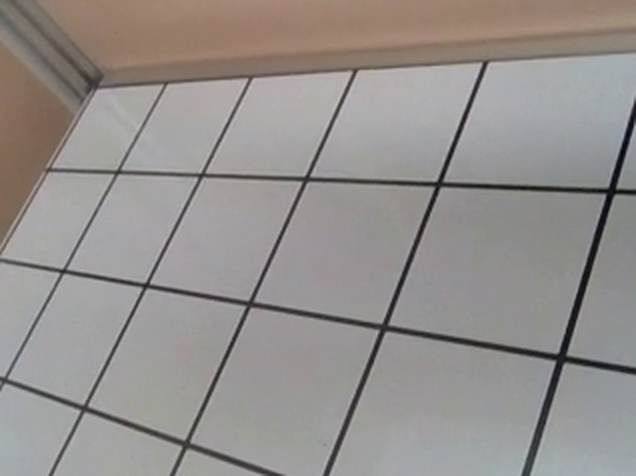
What's nearer the camera in this picture, the surface at (171, 307) or the surface at (571, 389)?
Answer:
the surface at (571, 389)
Estimate depth: the surface at (1, 155).
Answer:
75.9 centimeters
How far away from the viewer does the surface at (257, 173) sit?
Answer:
58.8 centimeters
